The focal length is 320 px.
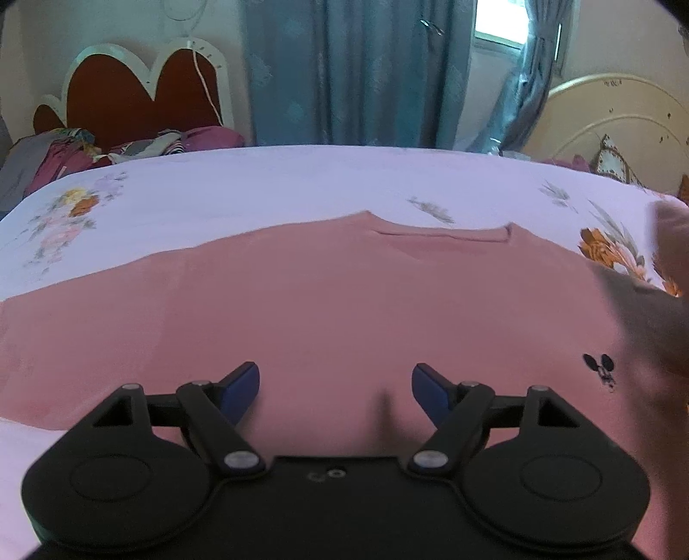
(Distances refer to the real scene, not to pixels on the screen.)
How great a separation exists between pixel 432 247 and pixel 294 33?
1.082 meters

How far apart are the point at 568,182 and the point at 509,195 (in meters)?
0.171

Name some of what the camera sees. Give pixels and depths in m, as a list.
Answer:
- floral bedsheet [301,180]: 0.387 m
- pink sweater [344,310]: 0.243 m
- small mouse logo [600,366]: 0.199 m

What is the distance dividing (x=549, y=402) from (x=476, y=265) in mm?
218

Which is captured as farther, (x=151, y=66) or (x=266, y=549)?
(x=151, y=66)

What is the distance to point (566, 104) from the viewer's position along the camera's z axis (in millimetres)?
917

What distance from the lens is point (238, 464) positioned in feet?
0.189

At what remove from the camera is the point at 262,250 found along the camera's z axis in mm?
291

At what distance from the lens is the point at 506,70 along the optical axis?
0.934 meters

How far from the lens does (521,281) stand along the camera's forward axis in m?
0.266

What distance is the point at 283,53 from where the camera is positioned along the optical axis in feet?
3.054

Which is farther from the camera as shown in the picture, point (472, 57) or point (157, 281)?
point (472, 57)

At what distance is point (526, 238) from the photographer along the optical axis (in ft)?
1.015

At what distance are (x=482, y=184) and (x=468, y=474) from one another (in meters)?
0.420

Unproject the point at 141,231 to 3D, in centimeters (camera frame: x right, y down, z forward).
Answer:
(-23.0, -7.2, 32.6)

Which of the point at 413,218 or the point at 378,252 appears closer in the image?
the point at 378,252

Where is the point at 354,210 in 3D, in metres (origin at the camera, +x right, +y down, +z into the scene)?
(0.020, -0.088, 0.341)

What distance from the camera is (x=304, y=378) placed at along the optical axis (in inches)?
8.02
